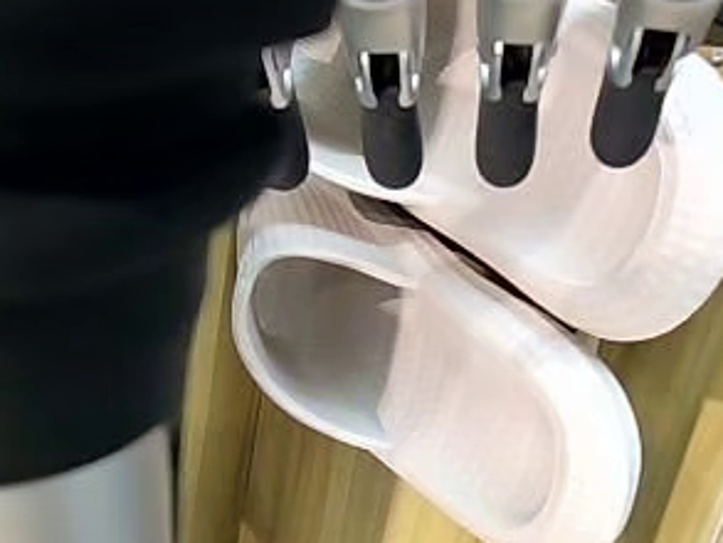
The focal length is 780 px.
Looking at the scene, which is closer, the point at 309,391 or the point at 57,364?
the point at 57,364

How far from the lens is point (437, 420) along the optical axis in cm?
30.4

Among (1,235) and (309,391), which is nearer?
(1,235)

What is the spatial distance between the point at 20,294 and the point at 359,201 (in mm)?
270

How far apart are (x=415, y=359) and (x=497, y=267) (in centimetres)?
5.8

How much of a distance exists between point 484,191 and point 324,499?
0.210 m

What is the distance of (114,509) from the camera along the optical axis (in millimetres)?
55

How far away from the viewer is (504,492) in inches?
10.96

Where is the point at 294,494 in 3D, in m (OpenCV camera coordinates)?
(-0.037, 0.125, 0.422)

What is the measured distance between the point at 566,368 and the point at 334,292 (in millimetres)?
105

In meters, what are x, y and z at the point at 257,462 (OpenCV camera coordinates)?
(-0.060, 0.112, 0.445)

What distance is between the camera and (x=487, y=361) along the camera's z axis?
28.2 centimetres

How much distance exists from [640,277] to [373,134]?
0.358 feet

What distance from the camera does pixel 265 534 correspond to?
441mm

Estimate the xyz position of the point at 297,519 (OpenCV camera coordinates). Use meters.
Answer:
(-0.036, 0.139, 0.422)

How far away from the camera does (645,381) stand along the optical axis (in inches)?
17.22

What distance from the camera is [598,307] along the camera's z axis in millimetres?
243

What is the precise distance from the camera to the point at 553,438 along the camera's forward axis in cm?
25.9

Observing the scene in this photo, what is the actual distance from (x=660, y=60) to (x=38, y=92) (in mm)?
120

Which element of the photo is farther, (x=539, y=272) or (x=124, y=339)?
(x=539, y=272)

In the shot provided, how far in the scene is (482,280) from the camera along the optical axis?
0.950 feet
